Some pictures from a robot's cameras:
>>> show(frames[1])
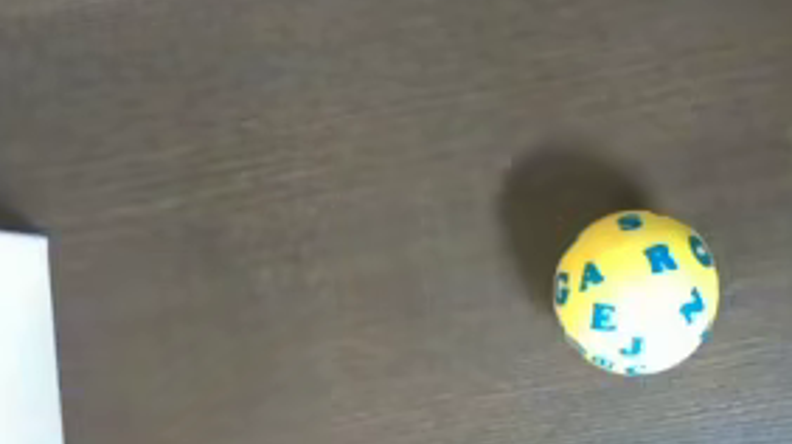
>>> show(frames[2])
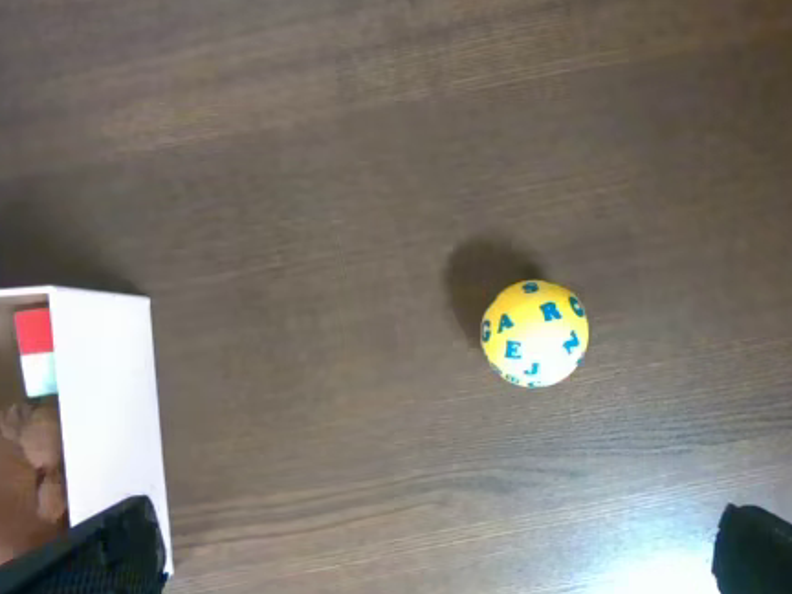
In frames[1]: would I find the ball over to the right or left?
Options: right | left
right
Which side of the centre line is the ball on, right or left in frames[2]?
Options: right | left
right
